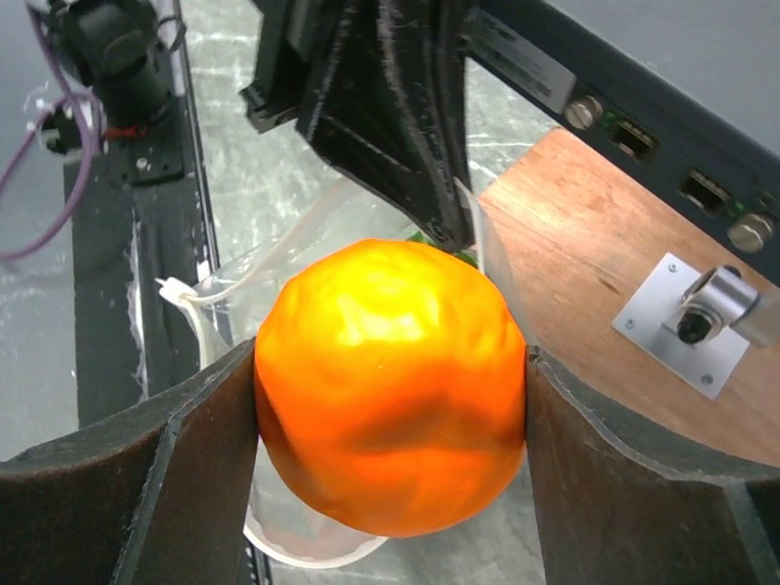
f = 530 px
Question: How wide do my fingers need to spread to hold the orange fruit? Answer in centimetres. Return JSON.
Answer: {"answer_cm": 6.5}

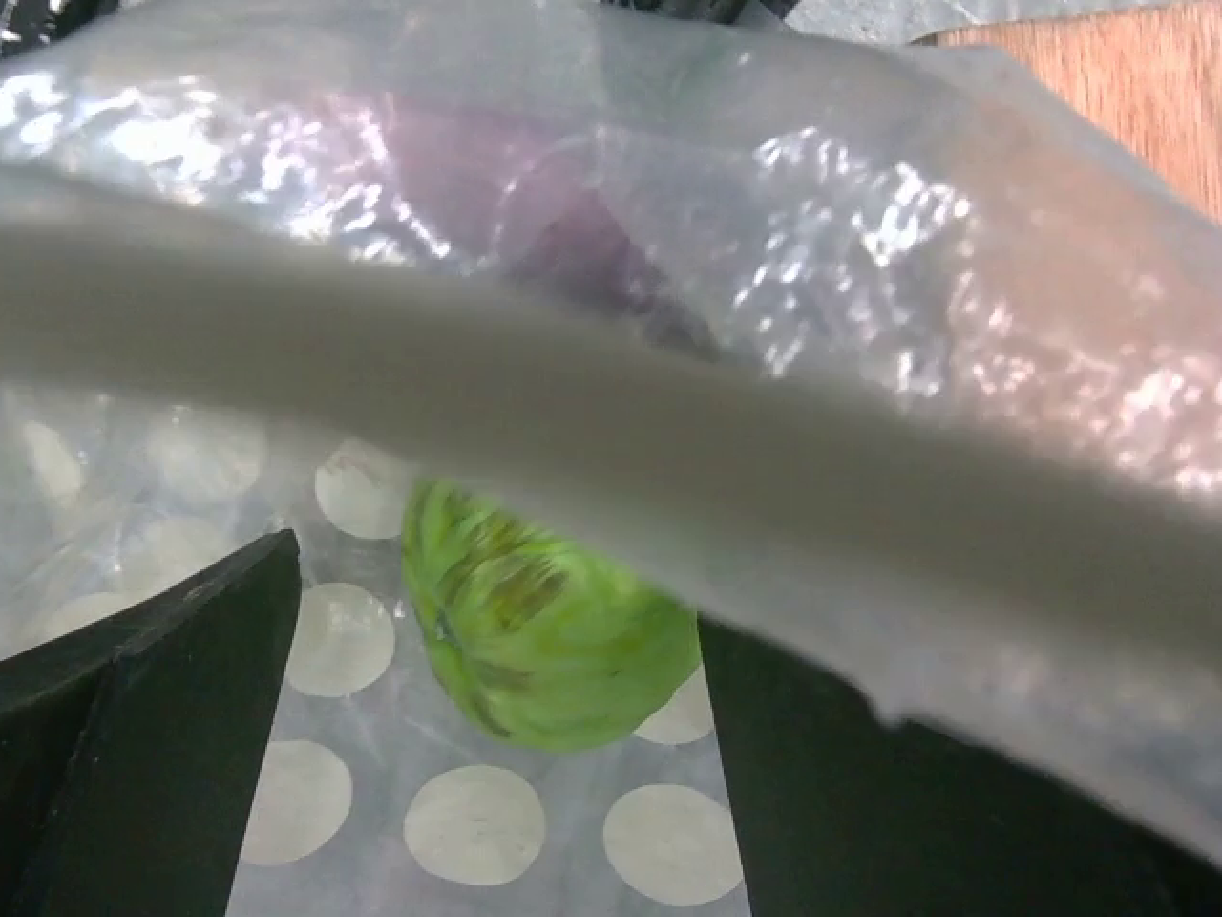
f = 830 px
Question: How wide do my fingers need to spread to hold the knobbly round green toy fruit? Answer in centimetres. Return JSON.
Answer: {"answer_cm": 5.7}

